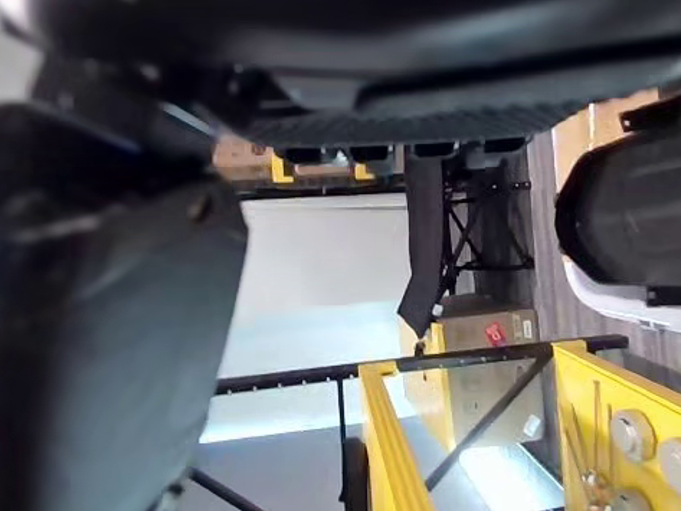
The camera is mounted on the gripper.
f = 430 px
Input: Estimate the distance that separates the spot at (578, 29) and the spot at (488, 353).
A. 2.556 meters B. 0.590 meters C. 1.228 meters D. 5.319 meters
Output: C.
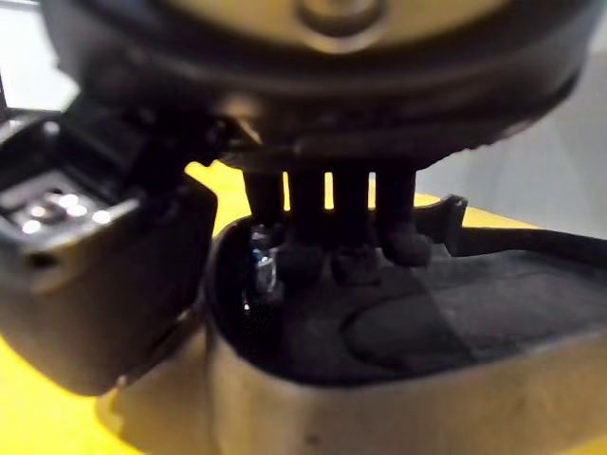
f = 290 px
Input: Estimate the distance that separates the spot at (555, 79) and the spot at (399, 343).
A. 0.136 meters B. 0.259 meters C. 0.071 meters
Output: C.
